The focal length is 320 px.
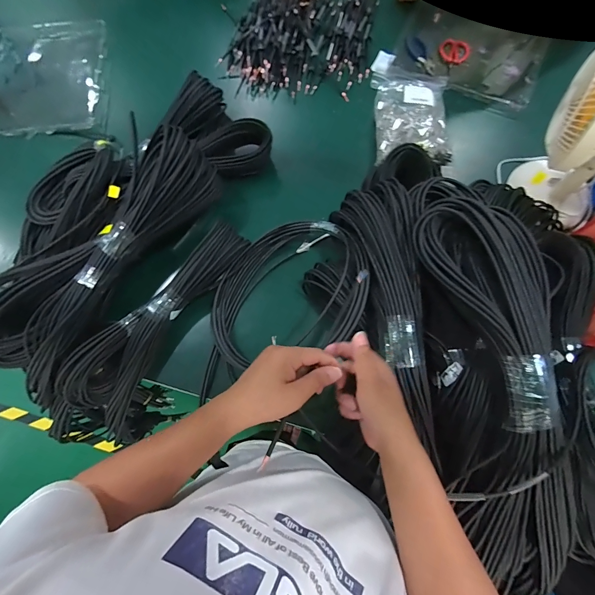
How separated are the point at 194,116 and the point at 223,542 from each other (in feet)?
2.575

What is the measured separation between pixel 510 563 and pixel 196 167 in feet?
2.642

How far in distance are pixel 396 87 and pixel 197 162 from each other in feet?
1.696

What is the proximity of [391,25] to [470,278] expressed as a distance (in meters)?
0.803

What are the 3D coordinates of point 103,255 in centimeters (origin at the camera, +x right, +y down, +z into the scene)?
(-36.8, -7.9, 60.1)

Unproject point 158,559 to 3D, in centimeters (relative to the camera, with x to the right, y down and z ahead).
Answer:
(-9.6, 18.1, 21.9)

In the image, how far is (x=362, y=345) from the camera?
37.4 cm

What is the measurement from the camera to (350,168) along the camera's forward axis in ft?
2.538

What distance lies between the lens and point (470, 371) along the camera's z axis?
0.472 meters

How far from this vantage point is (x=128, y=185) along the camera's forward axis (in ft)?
2.126

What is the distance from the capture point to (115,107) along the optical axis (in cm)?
82.9

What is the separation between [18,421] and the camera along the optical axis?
4.504 ft

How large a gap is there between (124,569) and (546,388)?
1.565 feet

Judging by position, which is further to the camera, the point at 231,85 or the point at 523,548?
the point at 231,85

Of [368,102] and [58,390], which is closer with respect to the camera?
[58,390]

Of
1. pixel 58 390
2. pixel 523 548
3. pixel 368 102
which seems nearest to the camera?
pixel 523 548

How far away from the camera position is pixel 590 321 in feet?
1.947

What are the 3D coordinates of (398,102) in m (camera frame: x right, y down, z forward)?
(0.234, -0.455, 0.738)

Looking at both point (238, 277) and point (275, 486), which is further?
point (238, 277)

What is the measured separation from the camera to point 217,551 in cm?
23.5

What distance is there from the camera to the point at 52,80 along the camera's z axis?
3.021 ft

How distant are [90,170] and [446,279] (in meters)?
0.684

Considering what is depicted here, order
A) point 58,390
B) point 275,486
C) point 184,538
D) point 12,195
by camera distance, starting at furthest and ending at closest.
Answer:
1. point 12,195
2. point 58,390
3. point 275,486
4. point 184,538
